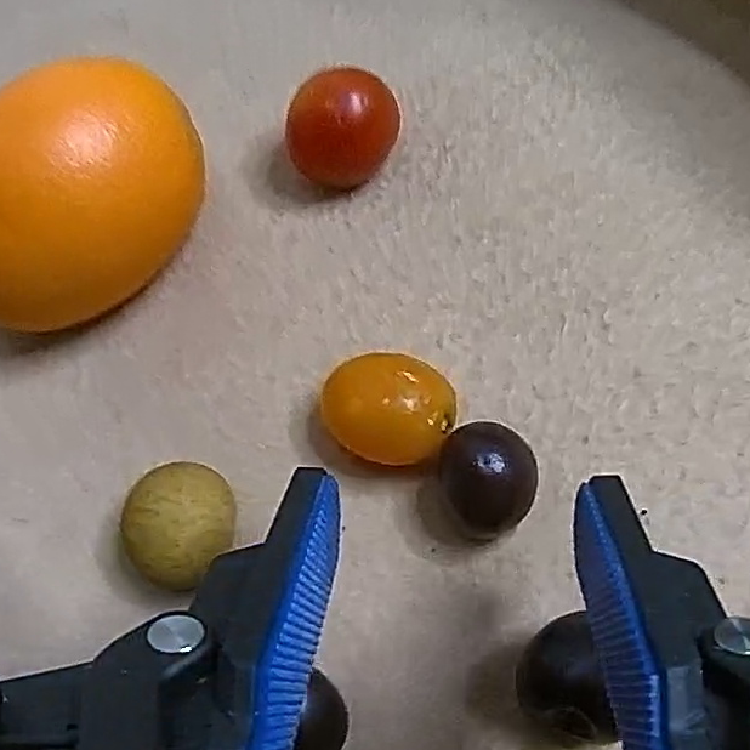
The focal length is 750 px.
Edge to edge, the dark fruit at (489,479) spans 2.0 cm.
